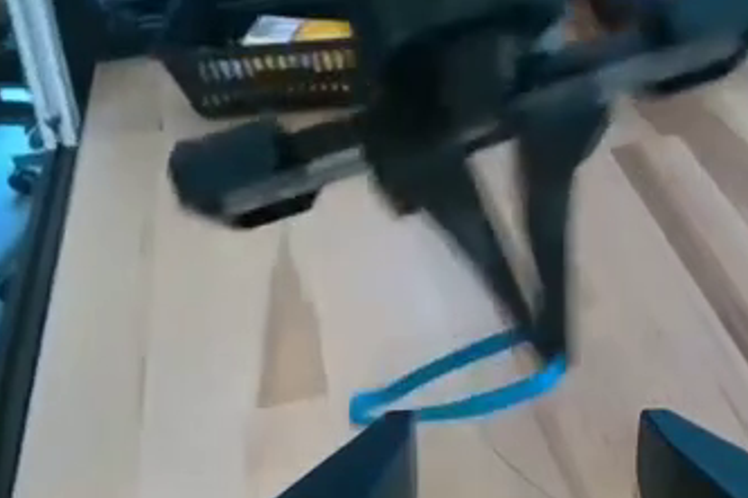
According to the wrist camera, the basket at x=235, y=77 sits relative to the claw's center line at 0.032 metres up.
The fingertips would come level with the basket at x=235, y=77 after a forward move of 0.381 metres.
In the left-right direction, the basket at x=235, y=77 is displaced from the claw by 0.160 metres to the left.
